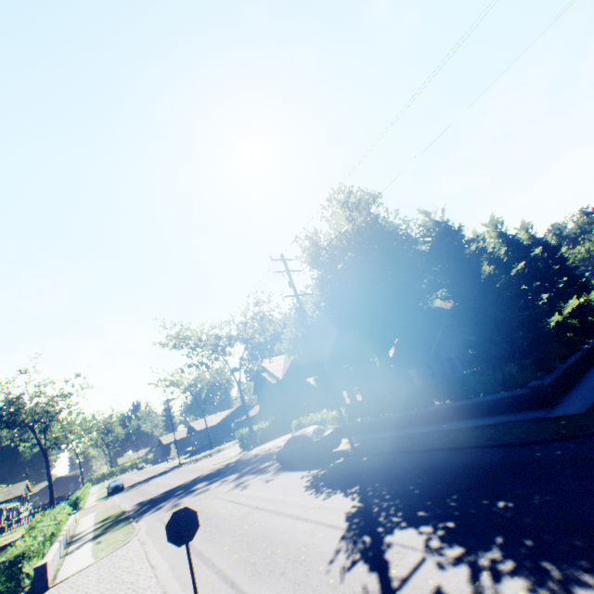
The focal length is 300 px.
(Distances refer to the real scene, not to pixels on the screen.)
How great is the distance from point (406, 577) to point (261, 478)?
13.9m

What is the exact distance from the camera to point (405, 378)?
27.8 meters

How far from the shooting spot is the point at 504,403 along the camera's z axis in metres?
12.3

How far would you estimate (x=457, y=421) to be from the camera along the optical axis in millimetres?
13594

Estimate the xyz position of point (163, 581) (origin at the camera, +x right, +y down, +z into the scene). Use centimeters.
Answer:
(-382, 815, 851)

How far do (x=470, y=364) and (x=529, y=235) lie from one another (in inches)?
689

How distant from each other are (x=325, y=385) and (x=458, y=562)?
31.6m

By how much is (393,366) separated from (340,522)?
21.6 metres

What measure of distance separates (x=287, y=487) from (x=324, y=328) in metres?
7.83

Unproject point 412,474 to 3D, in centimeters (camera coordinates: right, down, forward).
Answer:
(377, 579, 968)

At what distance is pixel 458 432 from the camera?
468 inches

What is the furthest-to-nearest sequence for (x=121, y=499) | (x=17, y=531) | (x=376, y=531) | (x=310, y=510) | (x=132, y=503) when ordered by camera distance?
(x=17, y=531)
(x=121, y=499)
(x=132, y=503)
(x=310, y=510)
(x=376, y=531)

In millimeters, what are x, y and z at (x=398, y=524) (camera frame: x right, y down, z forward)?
(2391, 5361, 6988)

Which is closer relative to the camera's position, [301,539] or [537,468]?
[537,468]

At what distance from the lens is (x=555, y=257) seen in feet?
77.5

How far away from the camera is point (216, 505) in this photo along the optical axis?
14.8 metres

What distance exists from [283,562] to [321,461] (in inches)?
367

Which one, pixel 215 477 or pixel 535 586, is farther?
pixel 215 477

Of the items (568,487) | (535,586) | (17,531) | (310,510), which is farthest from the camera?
(17,531)

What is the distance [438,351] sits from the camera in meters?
23.7

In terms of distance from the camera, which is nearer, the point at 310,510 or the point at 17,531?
the point at 310,510

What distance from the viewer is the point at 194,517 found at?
5090mm

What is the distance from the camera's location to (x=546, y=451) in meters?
7.91
